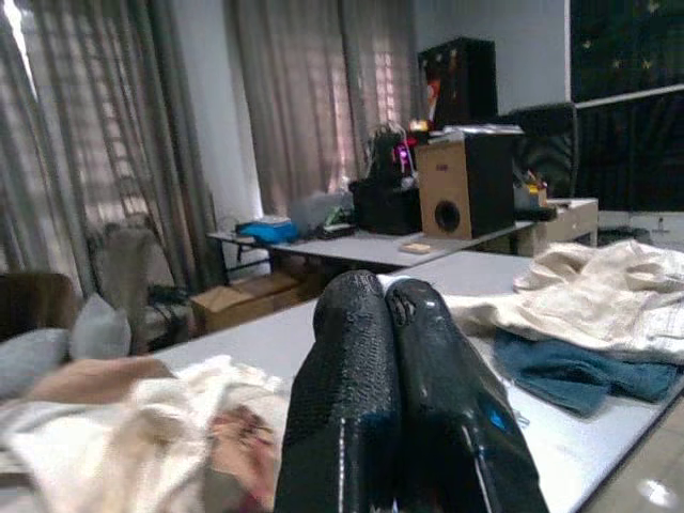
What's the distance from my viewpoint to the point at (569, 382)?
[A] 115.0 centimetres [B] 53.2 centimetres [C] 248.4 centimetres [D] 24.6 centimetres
[B]

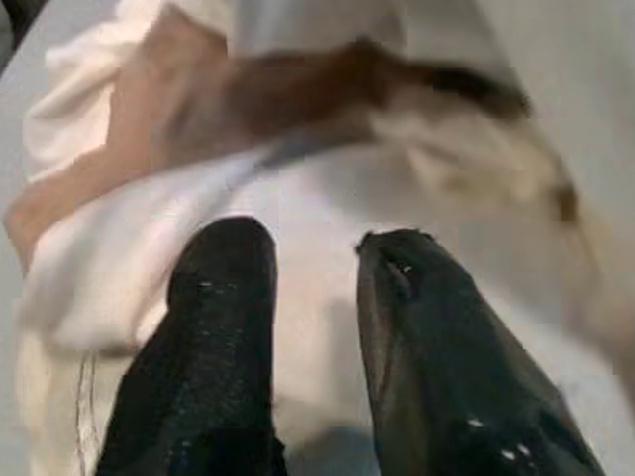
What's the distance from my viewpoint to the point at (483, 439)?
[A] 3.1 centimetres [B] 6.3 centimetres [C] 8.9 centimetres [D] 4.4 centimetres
[B]

